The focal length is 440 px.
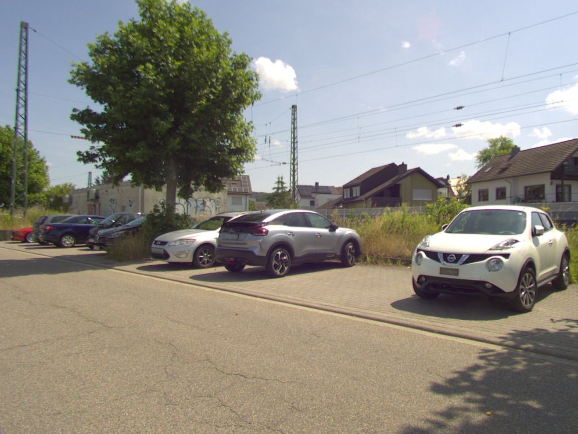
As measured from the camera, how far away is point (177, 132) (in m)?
13.8

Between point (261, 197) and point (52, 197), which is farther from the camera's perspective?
point (261, 197)

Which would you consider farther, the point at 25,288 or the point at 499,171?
the point at 499,171

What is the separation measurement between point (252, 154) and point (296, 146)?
27.0 m

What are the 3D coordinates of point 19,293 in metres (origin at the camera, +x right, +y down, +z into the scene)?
(-5.18, 1.43, 9.00)

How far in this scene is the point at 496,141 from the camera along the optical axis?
193 feet

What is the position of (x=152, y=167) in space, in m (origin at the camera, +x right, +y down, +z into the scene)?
(-4.46, -1.61, 14.84)

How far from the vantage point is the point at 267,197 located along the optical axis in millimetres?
71031

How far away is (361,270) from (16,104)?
26903 millimetres

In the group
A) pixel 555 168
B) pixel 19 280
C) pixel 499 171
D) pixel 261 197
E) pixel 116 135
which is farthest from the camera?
pixel 261 197

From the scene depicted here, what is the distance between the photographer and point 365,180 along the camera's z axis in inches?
2021

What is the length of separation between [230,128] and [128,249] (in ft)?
16.5

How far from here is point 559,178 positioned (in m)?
39.4

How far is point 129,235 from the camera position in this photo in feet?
49.3

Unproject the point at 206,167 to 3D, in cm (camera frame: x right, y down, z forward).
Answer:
(-294, -177, 1617)

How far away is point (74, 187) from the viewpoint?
44352 mm

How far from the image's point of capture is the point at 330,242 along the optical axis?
11.2 meters

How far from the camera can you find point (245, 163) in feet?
55.5

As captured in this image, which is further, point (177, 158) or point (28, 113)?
point (28, 113)

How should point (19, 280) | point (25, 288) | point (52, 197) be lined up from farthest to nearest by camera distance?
1. point (52, 197)
2. point (19, 280)
3. point (25, 288)

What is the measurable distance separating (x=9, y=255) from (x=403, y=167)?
127 feet

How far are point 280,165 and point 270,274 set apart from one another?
32837 millimetres

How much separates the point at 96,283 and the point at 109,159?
6527 millimetres
